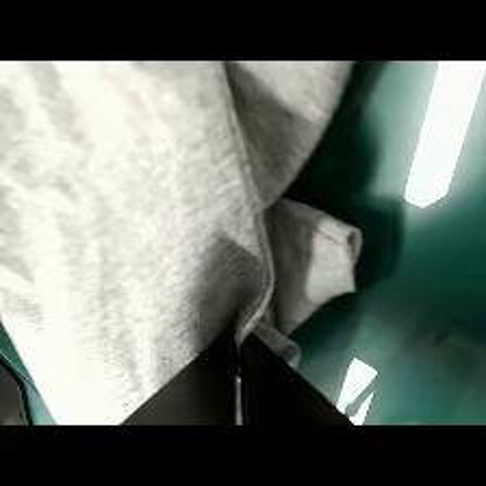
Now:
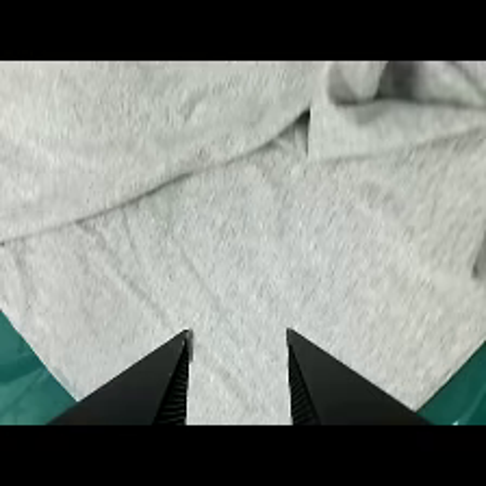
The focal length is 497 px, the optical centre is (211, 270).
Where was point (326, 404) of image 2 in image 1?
on the gripper
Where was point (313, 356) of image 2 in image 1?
on the gripper
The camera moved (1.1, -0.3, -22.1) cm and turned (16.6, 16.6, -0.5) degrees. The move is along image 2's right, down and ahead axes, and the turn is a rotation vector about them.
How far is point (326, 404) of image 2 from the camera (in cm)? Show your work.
In image 1: it moves with the camera, so can't triangulate
Estimated depth ~ 11.5 cm
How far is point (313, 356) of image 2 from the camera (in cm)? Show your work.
In image 1: it moves with the camera, so can't triangulate
Estimated depth ~ 13.9 cm
